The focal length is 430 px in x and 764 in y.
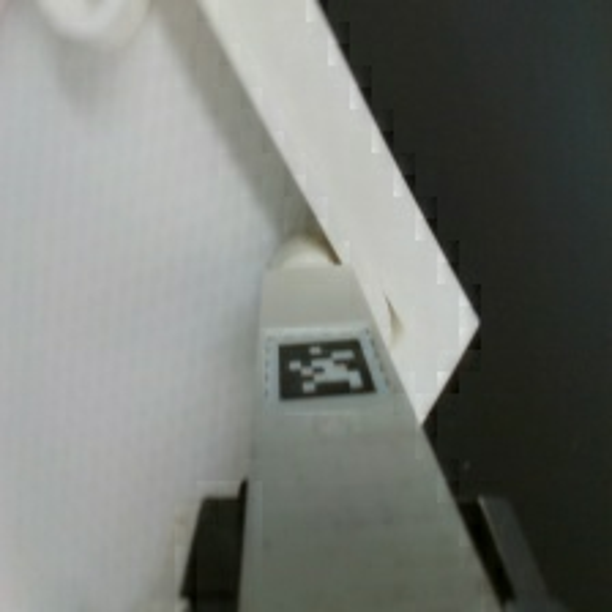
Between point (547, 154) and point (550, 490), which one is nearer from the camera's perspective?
point (547, 154)

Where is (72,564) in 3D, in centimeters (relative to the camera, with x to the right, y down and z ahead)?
(-10.4, 6.5, 18.9)

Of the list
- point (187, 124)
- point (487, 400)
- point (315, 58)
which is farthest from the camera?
point (487, 400)

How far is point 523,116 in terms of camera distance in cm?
18.0

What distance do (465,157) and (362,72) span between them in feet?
0.158

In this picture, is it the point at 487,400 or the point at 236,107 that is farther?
the point at 487,400

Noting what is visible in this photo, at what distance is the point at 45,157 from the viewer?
0.544 feet

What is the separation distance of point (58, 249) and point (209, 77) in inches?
2.78

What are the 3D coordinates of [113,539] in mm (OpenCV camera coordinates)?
(-86, 58, 189)

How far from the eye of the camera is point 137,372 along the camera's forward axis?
0.590 ft

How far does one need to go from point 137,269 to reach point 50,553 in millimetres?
82

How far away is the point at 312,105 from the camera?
0.475 feet

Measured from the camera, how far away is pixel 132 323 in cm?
17.7

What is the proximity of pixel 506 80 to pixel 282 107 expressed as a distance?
9.6cm

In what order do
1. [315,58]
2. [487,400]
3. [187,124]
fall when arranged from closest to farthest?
[315,58] < [187,124] < [487,400]

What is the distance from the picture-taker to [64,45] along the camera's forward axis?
161mm

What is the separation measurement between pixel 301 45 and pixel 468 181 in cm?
8.2

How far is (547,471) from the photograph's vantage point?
202 millimetres

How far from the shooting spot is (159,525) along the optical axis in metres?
0.189

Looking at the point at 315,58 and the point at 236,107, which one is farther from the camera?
the point at 236,107

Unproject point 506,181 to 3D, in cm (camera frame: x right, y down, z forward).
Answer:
(8.3, -2.8, 18.3)

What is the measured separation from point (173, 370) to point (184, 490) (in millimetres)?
31

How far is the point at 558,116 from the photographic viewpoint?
181 mm
